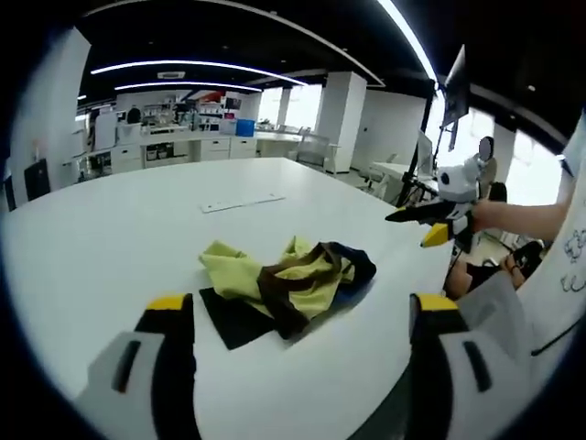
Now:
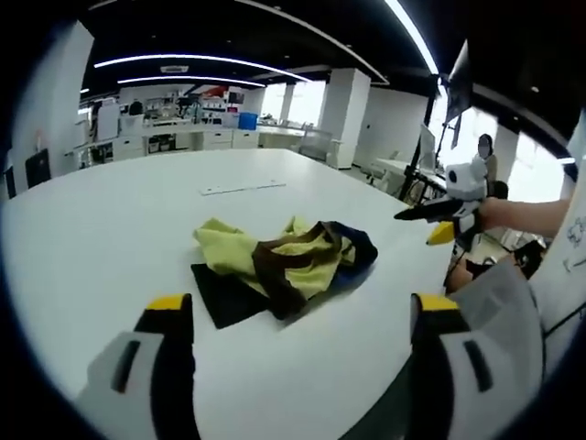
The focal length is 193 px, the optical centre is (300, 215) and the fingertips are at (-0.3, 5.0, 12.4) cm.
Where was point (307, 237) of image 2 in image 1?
[308, 259]
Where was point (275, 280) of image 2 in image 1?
[279, 302]
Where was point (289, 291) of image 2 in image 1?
[293, 313]
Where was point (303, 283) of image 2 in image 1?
[306, 305]
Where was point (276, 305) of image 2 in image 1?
[280, 325]
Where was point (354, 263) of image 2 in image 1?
[354, 281]
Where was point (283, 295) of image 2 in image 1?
[287, 316]
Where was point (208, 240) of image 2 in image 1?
[213, 265]
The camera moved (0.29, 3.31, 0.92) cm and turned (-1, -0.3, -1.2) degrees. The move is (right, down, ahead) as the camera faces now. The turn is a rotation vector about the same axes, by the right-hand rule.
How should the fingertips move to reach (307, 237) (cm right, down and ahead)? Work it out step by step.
Match in image 1: (308, 259)
Lens distortion: small
Without the rotation = (308, 259) rotated by (1, 0.3, 1.2) degrees = (308, 256)
Parallax in y = 256 − 237 = 19 px
Pixels from centre = 256 − 215 = 41 px
Depth = (focal length × move down − pixels from centre × move ahead) ÷ parallax = (193 × 3.31 − 41 × 0.92) ÷ 19 = (638.83 − 37.72) ÷ 19 = 601.11 ÷ 19 = 31.6 cm
Right of the camera ≈ 1.1 cm
Down from the camera ≈ 3.8 cm
Offset = (right, down, depth) − fingertips = (1.1, 3.8, 31.6) − (-0.3, 5.0, 12.4) = (1.4, -1.2, 19.2) cm
Would the fingertips close on that exact spot? no
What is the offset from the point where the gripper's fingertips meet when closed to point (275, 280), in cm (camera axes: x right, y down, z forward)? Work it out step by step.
Match in image 1: (279, 302)
Lens distortion: too large to triangulate
Depth ≈ 24.0 cm
Right of the camera ≈ -3.2 cm
Down from the camera ≈ 8.5 cm
Offset = (right, down, depth) − fingertips = (-3.2, 8.5, 24.0) − (-0.3, 5.0, 12.4) = (-2.9, 3.5, 11.6) cm
Would the fingertips close on that exact spot? no
